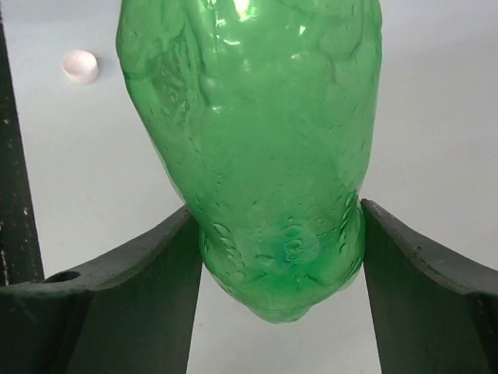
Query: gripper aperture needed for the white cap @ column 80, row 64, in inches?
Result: 1.3
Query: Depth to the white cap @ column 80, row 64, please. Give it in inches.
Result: 14.1
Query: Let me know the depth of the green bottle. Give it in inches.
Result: 2.8
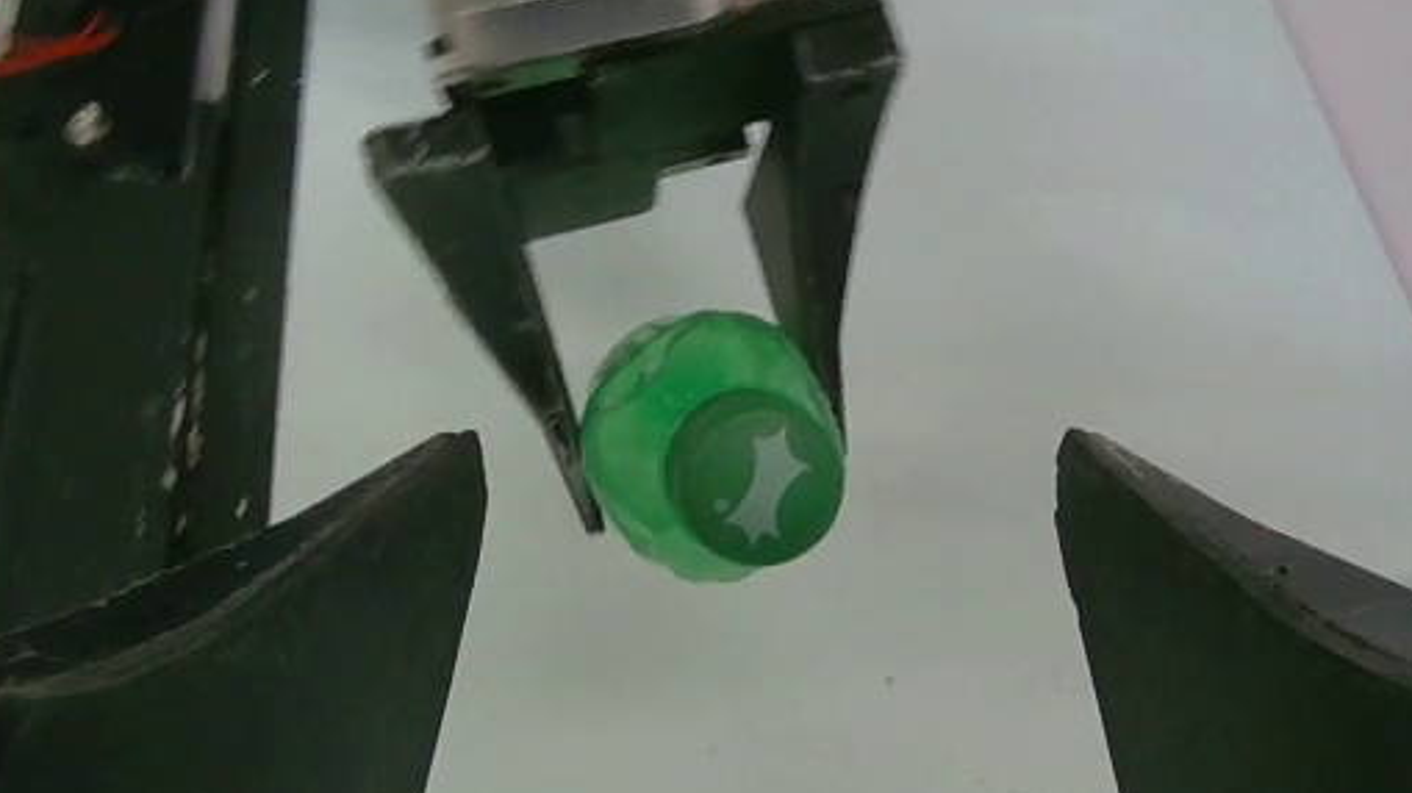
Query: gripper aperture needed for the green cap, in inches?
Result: 1.2
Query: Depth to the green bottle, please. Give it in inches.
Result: 7.4
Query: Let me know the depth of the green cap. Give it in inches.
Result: 7.4
